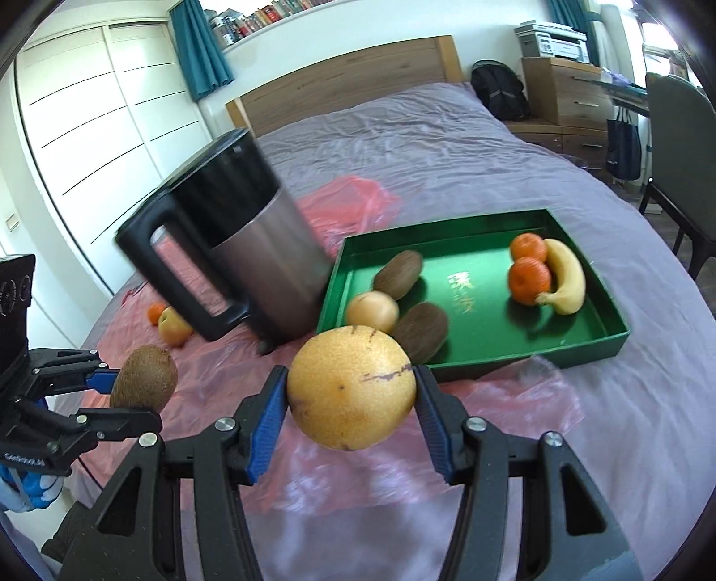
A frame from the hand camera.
- With x increasing rightward in the image, would sorting the list [the banana, the yellow apple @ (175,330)] by ascending x leave it unchanged?
- No.
- From the camera's view, the space between the banana and the yellow apple lies on which side of the yellow apple, right or left?
- Right.
- Ranking the objects by how close they appear to the image's bottom edge, closest first, does the pale round fruit @ (351,380) rank above the banana?
- Yes.
